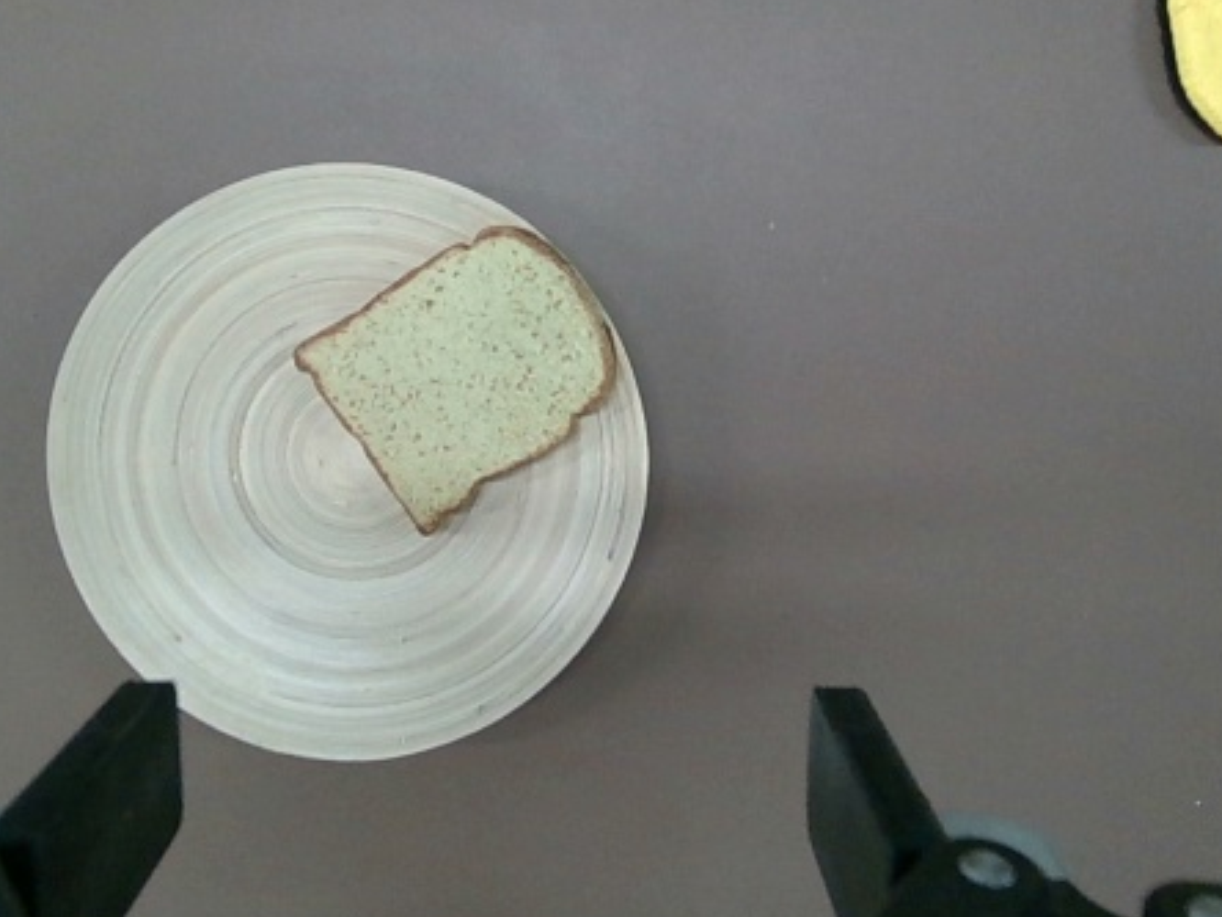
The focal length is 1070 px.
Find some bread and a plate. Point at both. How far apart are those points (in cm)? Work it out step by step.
Bread: pixel (469, 367), depth ≈ 52.2 cm
Plate: pixel (243, 554), depth ≈ 56.0 cm
Offset across the image ≈ 15.9 cm
Depth offset = 56.0 - 52.2 = 3.8 cm
Distance = √(offset across the image² + depth offset²) = √(15.9² + 3.8²) = 16.3 cm
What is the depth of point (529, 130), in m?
0.560
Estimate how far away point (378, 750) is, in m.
0.541
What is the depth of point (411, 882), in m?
0.576
